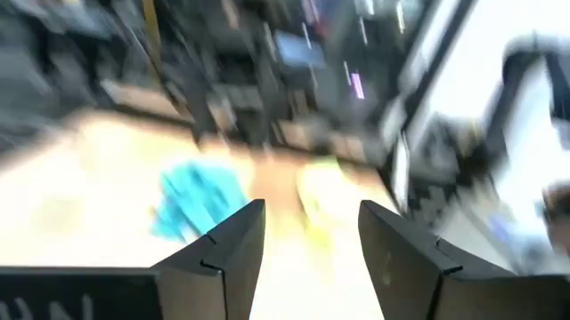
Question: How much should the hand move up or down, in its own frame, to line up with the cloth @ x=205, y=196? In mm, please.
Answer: 141 millimetres down

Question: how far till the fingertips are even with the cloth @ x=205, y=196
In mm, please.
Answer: 295 millimetres

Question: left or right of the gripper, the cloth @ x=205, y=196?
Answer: left

